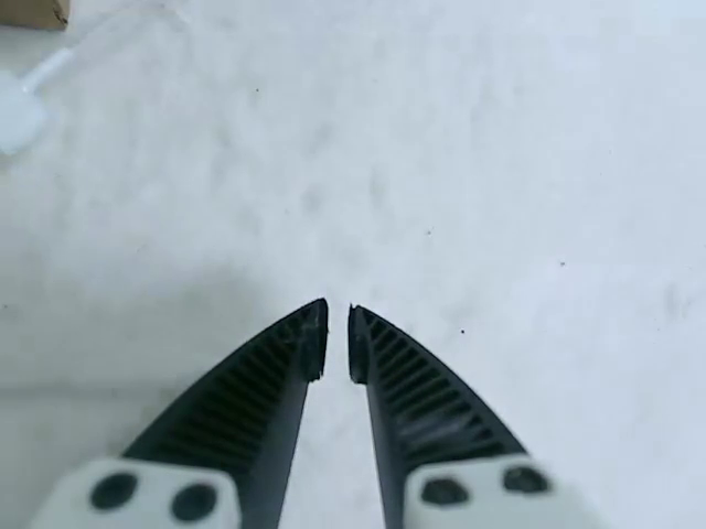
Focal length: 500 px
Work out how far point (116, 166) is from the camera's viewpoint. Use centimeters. 20.5
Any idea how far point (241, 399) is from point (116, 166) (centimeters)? 14.5
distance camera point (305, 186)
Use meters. 0.229
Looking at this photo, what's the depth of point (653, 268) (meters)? 0.279
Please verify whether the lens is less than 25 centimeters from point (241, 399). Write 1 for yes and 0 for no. 1
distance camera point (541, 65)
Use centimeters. 29.1
